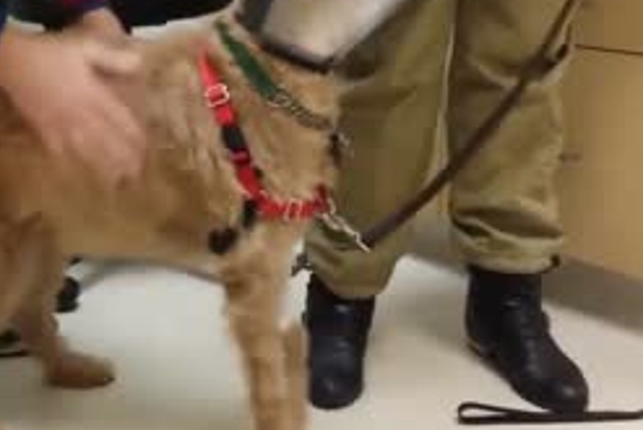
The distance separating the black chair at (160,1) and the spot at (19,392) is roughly 55 cm.
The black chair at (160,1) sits 250 cm from the camera.
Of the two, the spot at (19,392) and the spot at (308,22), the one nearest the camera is the spot at (308,22).
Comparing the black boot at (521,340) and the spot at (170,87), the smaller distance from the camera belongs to the spot at (170,87).
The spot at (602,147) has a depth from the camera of 246 cm.
